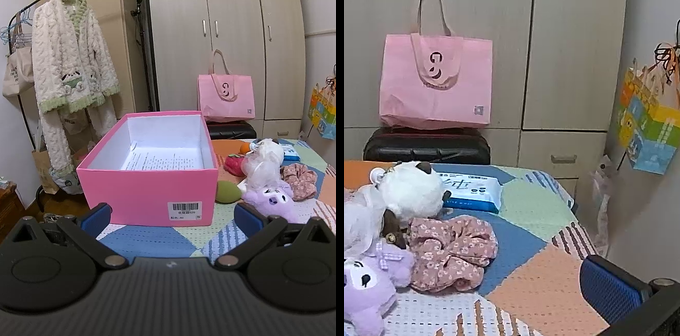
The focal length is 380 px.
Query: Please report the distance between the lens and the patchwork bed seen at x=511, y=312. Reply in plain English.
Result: Looking through the camera, the patchwork bed seen at x=511, y=312 is about 0.328 metres away.
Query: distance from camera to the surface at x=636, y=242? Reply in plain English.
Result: The camera is separated from the surface at x=636, y=242 by 1.196 metres.
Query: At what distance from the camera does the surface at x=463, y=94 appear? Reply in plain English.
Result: From where the picture was taken, the surface at x=463, y=94 is about 1.062 metres away.
